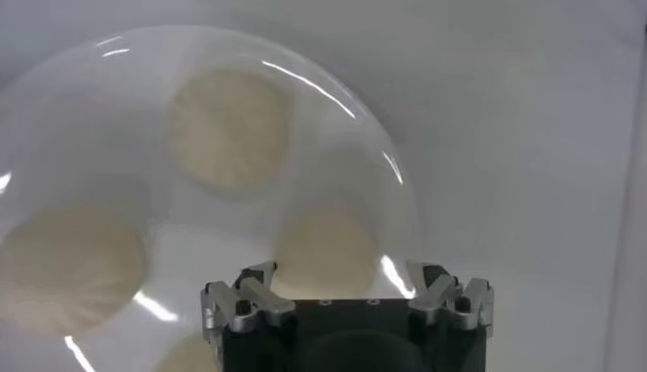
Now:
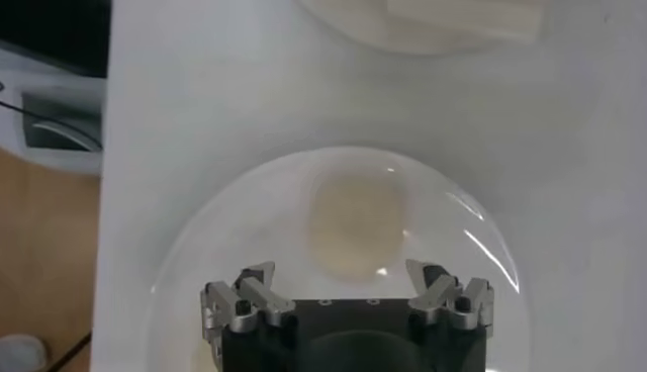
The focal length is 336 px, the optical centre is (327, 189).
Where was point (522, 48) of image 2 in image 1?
out of view
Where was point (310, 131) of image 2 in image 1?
[191, 18]
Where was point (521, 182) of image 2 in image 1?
[424, 111]
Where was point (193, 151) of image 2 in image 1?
[35, 14]
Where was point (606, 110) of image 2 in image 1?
[514, 51]
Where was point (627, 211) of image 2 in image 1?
[527, 157]
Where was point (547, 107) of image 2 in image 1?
[457, 37]
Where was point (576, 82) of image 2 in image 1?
[488, 17]
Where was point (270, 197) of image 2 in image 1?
[126, 78]
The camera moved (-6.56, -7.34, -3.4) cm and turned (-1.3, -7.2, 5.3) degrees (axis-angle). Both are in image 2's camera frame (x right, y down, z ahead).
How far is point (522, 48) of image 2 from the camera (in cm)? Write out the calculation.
Same point in image 1: out of view, so can't triangulate
Depth ≈ 29.7 cm
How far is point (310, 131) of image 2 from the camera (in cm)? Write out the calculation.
Same point in image 1: (191, 18)
Lens distortion: small
Without the rotation = (191, 18) rotated by (1.3, 7.2, -5.3) degrees = (222, 27)
Parallax in y = 27 − 131 = -104 px
Pixels from centre = 27 − 189 = -162 px
Depth = (focal length × move down − pixels from centre × move ahead) / parallax = (336 × (-7.34) − (-162) × (-3.4)) / (-104) = (-2466.24 − 550.8) / (-104) = -3017.04 / (-104) = 29.0 cm
